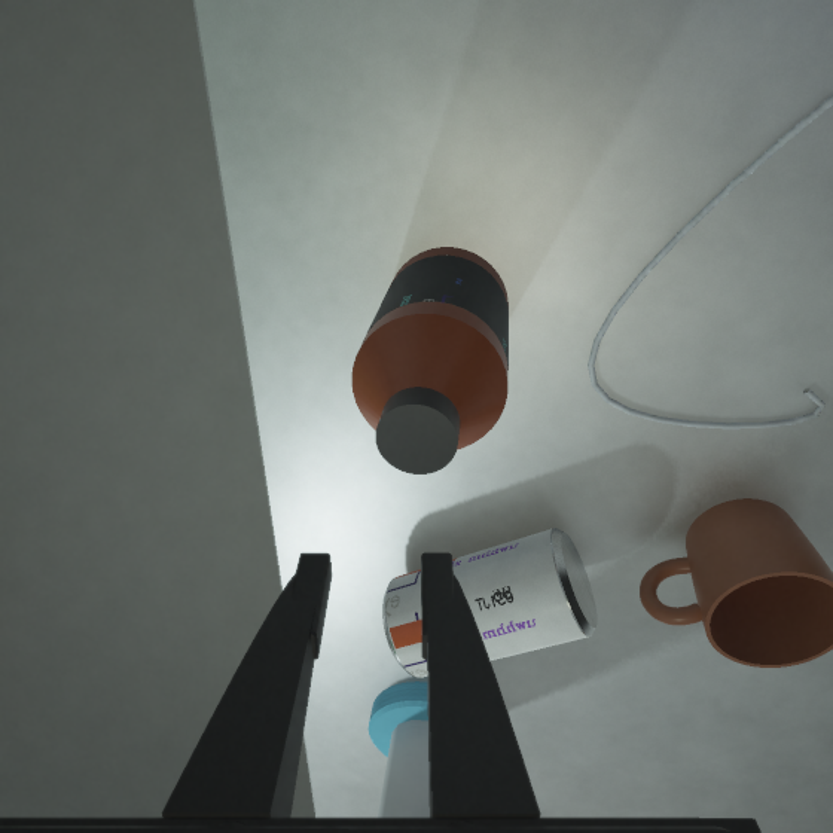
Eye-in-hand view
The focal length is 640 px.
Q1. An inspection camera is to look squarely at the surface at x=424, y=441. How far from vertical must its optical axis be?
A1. 0 deg

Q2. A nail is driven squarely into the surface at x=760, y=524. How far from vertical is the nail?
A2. 85 deg

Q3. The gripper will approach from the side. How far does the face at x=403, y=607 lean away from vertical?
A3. 26 deg

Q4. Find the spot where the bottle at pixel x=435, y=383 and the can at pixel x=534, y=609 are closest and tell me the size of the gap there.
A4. 114 mm

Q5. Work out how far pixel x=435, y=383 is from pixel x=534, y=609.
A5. 186 mm

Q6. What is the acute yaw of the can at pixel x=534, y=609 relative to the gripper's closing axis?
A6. 28 deg

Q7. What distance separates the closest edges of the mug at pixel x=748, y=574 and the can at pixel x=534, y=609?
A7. 28 mm

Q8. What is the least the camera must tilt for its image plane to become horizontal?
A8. 31 deg

